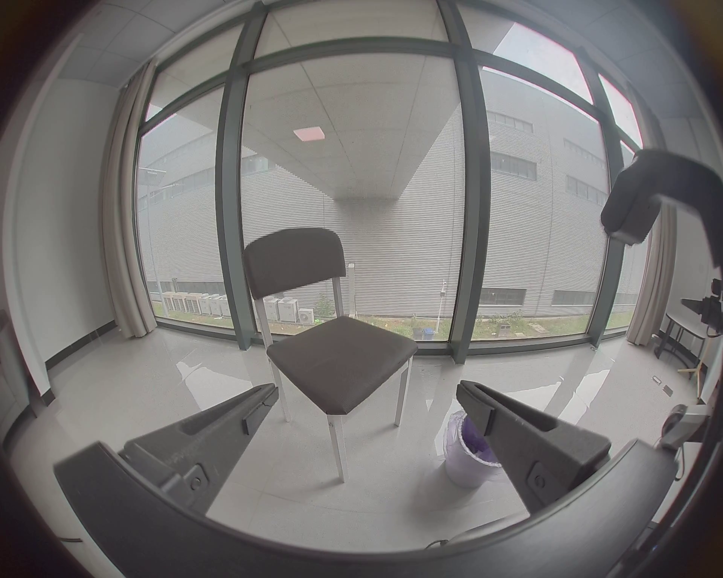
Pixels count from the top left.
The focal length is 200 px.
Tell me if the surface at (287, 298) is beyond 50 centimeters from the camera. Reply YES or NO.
YES
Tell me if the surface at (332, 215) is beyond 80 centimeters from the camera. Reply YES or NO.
YES
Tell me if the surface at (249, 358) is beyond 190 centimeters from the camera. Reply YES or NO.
NO
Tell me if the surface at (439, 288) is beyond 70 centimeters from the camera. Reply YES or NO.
YES
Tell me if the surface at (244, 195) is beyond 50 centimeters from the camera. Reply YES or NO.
YES
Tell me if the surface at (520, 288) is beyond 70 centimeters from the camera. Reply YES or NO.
YES
